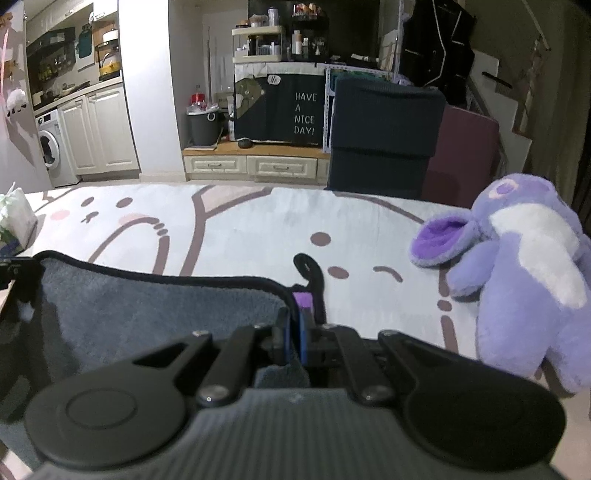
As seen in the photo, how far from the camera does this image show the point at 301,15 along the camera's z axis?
1.250 meters

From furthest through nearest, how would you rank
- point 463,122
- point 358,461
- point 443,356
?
1. point 463,122
2. point 443,356
3. point 358,461

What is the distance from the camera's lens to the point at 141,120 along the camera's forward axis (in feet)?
5.462

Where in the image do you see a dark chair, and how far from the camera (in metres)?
(384,137), 0.841 metres

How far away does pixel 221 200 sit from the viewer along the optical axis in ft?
1.036

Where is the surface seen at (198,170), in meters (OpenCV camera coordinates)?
(-0.742, -0.606, 1.934)

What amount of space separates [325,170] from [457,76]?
111.4 cm

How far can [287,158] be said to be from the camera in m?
1.805

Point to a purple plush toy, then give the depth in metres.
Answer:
(525, 273), 0.147 metres

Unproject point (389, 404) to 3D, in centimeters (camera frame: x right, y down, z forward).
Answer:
(2.1, 3.5, 5.3)

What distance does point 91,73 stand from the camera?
65.73 inches

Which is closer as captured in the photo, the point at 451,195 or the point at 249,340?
the point at 249,340

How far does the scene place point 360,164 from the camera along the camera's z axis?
918mm

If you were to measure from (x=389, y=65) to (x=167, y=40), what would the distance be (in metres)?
1.457

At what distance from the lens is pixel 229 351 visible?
0.252 feet

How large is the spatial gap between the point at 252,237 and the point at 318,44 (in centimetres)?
171.8

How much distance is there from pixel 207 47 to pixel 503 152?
239.6cm

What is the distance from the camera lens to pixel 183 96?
1.663 meters

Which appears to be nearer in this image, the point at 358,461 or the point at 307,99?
the point at 358,461
